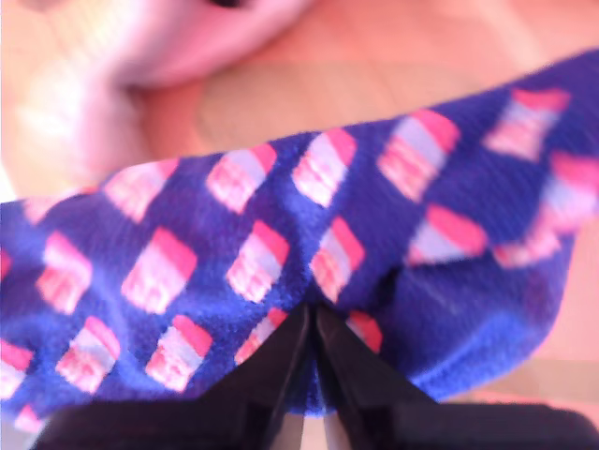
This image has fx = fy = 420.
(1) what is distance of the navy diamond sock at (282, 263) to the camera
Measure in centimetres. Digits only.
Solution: 11.1
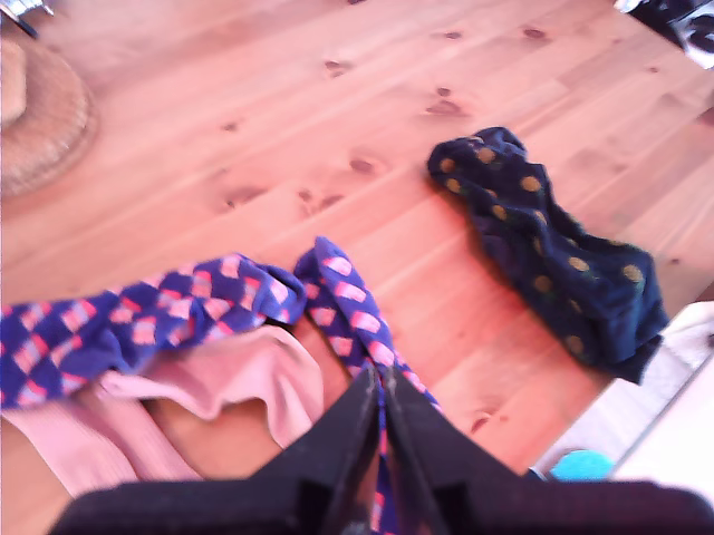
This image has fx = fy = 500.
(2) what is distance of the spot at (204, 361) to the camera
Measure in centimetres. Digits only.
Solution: 37.6
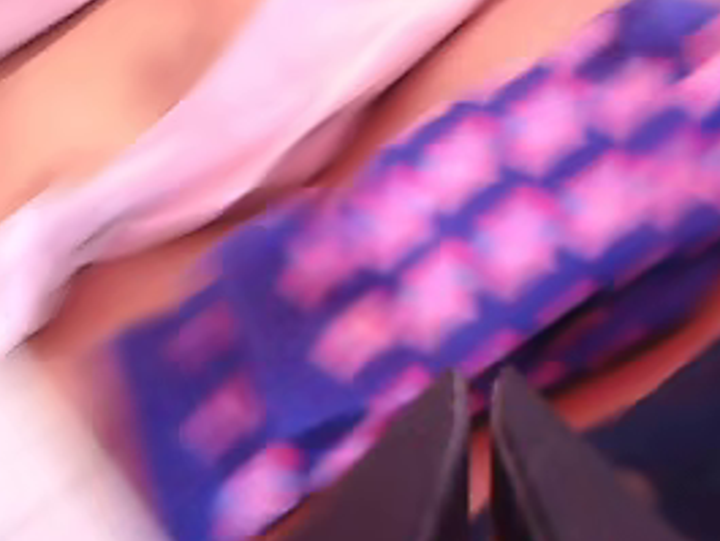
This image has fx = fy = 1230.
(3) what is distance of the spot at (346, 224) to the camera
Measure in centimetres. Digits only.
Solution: 35.5
